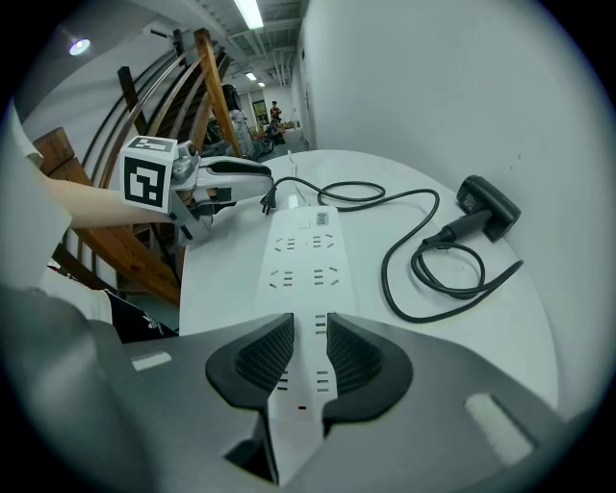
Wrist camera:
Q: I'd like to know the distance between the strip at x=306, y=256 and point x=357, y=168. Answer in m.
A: 0.302m
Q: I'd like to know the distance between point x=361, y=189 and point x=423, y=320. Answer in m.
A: 0.243m
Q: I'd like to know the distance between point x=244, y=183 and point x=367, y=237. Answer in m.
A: 0.180m
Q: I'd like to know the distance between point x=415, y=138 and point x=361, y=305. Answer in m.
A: 0.527m
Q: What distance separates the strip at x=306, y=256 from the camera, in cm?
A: 13.9cm
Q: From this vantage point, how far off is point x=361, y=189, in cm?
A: 27.1cm
